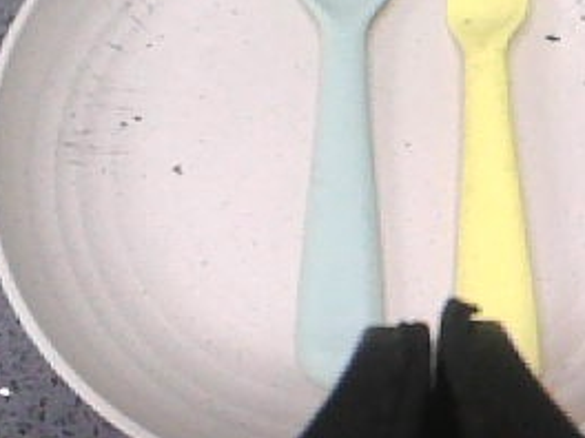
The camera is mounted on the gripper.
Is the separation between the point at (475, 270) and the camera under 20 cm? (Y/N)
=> N
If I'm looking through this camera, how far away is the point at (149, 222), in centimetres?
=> The depth of the point at (149, 222) is 30.3 cm.
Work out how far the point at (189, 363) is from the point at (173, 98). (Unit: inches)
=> The segment joining the point at (189, 363) and the point at (173, 98) has a length of 3.1 in.
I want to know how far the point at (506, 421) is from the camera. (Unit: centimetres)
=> From the lens, the point at (506, 421) is about 9.5 cm away.
